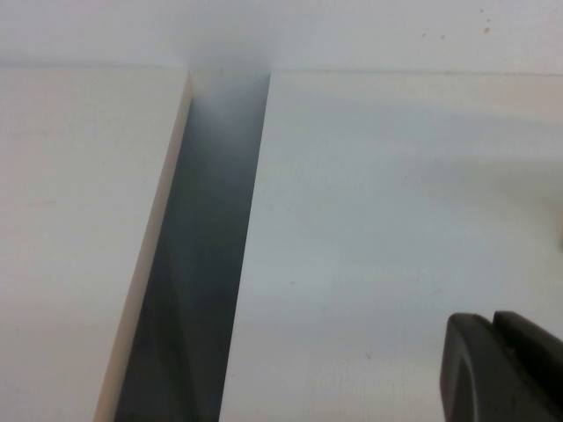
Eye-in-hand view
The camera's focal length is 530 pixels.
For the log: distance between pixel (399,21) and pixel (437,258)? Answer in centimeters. around 30.2 centimeters
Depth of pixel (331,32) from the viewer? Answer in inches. around 22.3 inches
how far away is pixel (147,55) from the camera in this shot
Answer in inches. around 23.8 inches
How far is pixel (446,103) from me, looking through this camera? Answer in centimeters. around 52.9 centimeters
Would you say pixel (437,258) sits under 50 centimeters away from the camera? yep
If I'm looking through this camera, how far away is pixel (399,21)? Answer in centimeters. around 55.4 centimeters
